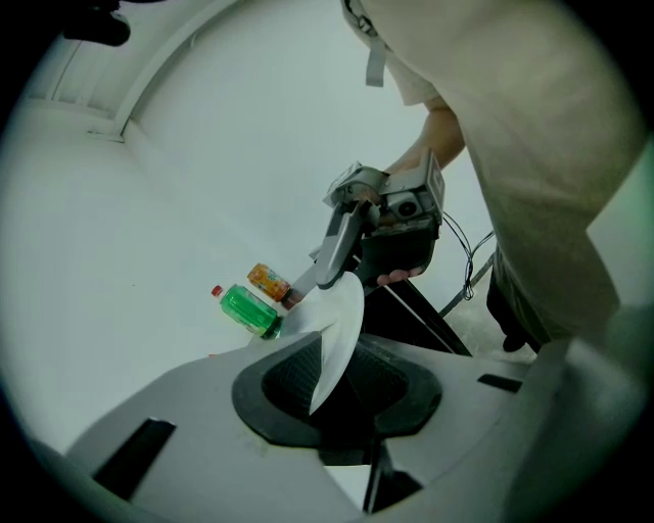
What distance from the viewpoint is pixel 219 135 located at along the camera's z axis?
54.7 cm

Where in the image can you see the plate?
[342, 328]

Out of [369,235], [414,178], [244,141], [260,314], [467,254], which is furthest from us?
[467,254]

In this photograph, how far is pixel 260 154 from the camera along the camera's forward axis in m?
0.604

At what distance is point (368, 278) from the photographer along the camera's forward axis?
165 millimetres

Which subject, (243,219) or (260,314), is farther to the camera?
(243,219)

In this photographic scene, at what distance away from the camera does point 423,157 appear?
125 millimetres

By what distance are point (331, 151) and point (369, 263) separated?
0.675 metres

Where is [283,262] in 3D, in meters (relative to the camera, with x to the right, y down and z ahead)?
(-0.240, 0.009, 0.759)

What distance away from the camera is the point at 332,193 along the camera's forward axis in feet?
0.620

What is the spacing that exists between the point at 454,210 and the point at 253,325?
1.043 m

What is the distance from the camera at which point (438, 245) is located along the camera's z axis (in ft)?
2.563

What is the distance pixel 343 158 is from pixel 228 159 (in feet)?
1.842

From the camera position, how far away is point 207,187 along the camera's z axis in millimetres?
619

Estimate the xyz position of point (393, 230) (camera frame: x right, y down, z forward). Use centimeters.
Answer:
(7.4, -3.6, 17.4)

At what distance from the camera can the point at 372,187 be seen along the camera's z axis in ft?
0.493

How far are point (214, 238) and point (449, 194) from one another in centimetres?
121.7

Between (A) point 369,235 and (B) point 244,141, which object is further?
(B) point 244,141
